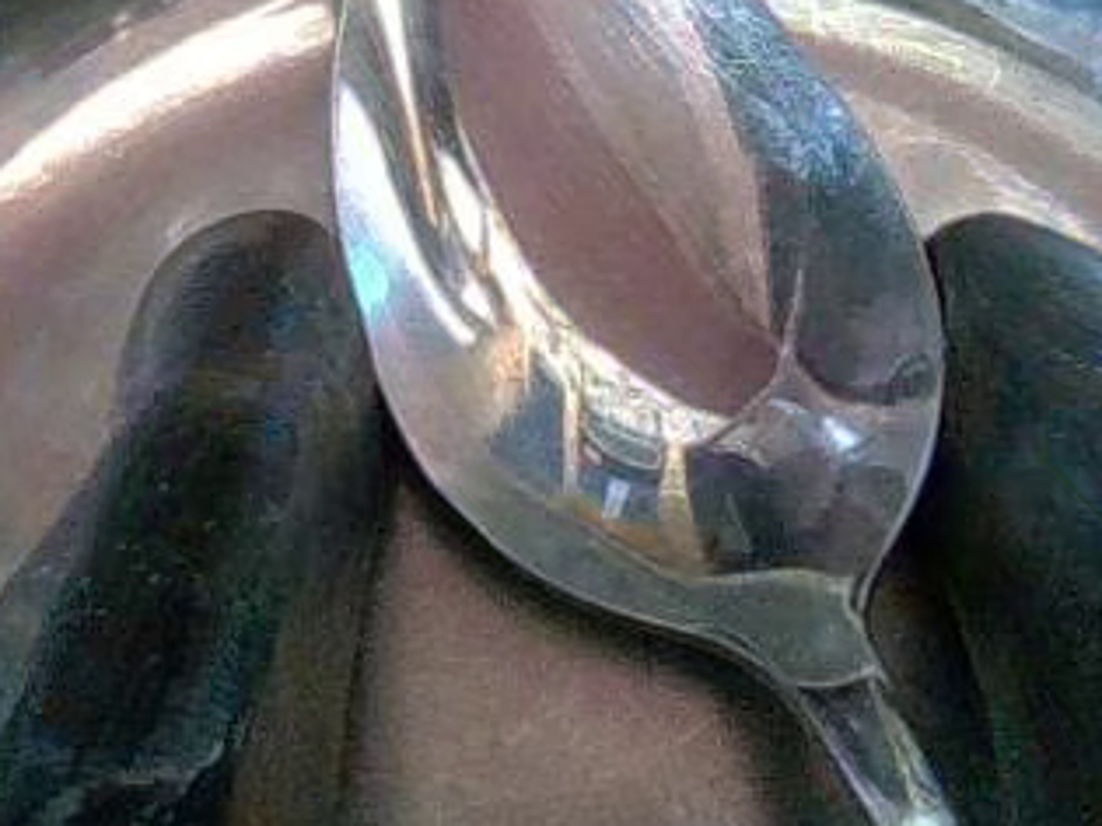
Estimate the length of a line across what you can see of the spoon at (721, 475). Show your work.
Physical size ≈ 3.0 cm
Edge pixels: (491, 541), (935, 414)
Apparent size = sqrt((935 - 491)^2 + (541 - 414)^2) = 462 px
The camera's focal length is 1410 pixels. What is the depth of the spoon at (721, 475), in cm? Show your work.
Distance = focal length * physical size / apparent size = 1410 * 3.0 / 462 = 9.2 cm
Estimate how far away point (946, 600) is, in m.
0.090
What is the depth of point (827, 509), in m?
0.089
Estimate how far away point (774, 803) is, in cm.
8.8
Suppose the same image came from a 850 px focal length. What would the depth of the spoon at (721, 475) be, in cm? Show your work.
Distance = focal length * physical size / apparent size = 850 * 3.0 / 462 = 5.5 cm
